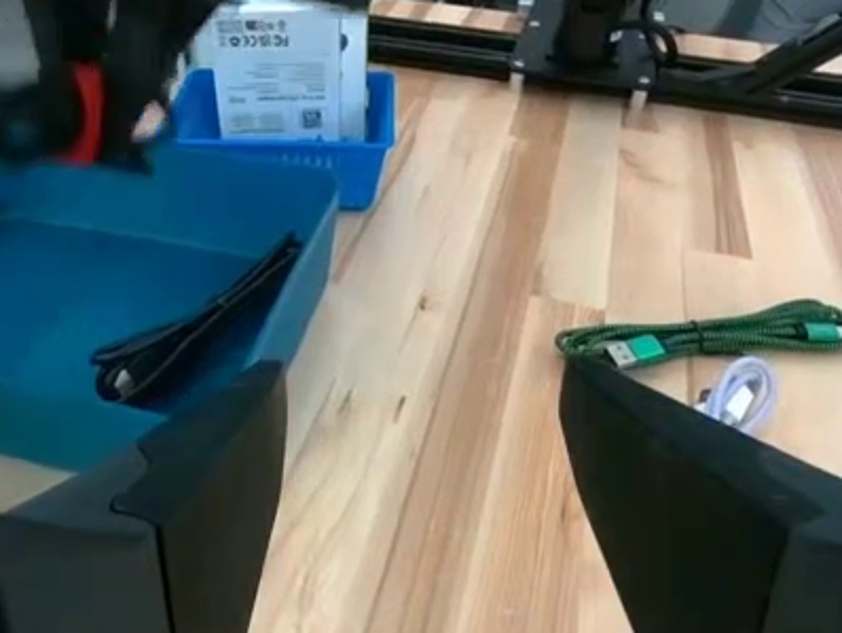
How distant is the small blue basket located at (352, 157) from the gripper fingertips? Use a full sentence.
Answer:
The Euclidean distance from the gripper fingertips to the small blue basket located at (352, 157) is 0.343m.
